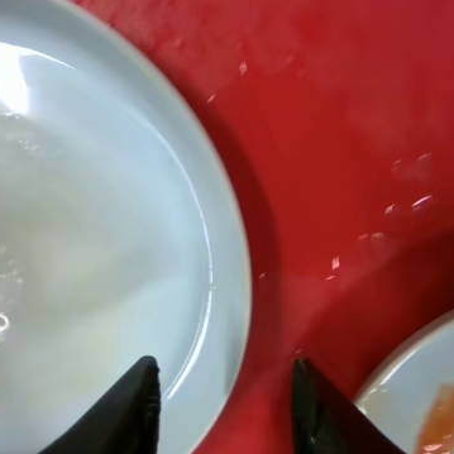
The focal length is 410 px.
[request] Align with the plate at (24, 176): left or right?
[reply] left
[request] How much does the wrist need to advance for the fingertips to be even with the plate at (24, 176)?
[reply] approximately 0.058 m
